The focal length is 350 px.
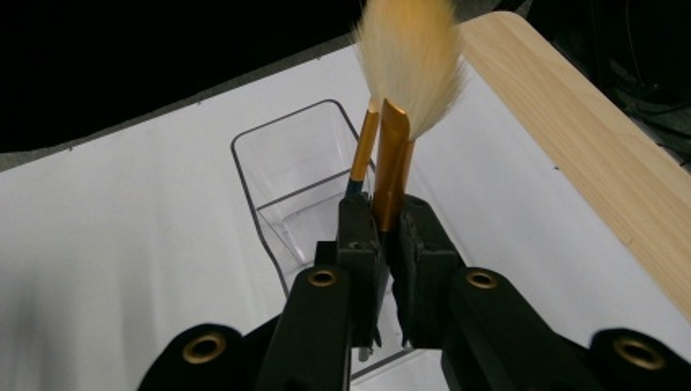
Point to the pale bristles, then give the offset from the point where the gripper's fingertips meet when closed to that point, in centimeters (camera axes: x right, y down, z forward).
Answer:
(413, 62), offset (0.6, -3.8, -3.3)

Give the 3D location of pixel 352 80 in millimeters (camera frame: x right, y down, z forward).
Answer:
(8, -109, 330)

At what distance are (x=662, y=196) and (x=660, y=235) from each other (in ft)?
0.114

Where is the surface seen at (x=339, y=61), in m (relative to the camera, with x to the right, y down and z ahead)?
(-0.005, -0.132, 0.344)

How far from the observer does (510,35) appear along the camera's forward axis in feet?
1.192

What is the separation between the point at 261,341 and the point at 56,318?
279 millimetres

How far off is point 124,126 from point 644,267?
1236mm

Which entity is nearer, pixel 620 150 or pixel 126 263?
pixel 126 263

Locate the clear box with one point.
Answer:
[286,175]

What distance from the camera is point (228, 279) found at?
0.254 meters

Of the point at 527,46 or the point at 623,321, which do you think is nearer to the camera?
the point at 623,321

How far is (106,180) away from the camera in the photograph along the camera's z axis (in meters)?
0.306

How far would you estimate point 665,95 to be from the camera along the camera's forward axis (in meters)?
1.046

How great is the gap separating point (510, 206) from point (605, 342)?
0.216 meters

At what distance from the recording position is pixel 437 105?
0.264ft

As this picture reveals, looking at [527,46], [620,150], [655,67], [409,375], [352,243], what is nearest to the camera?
[352,243]

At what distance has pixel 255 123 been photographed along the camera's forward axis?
1.048 feet

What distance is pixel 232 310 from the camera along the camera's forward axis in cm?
24.4

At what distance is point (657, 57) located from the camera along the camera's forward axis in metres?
1.006
